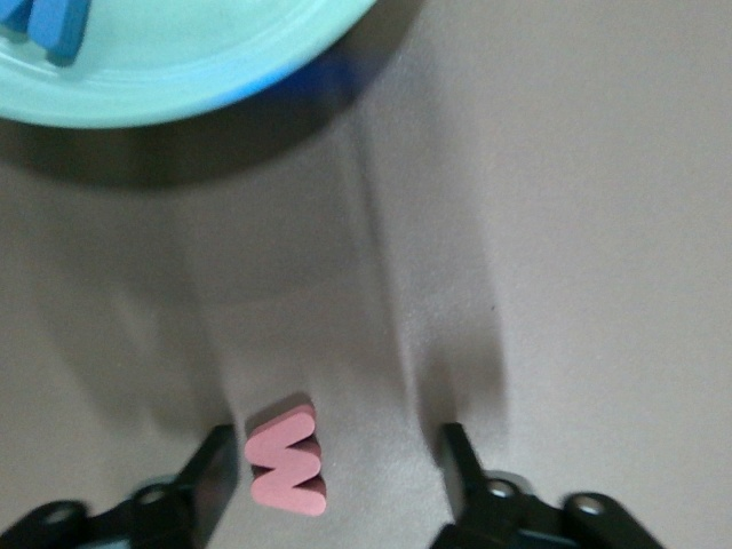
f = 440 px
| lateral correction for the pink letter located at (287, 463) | left |
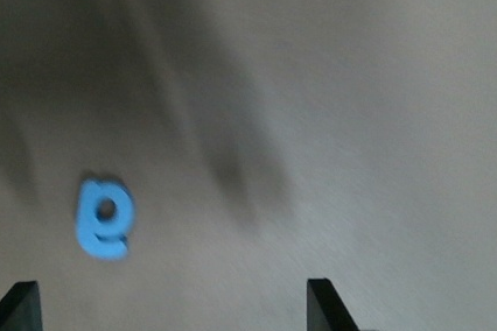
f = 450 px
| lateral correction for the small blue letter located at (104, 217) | left |
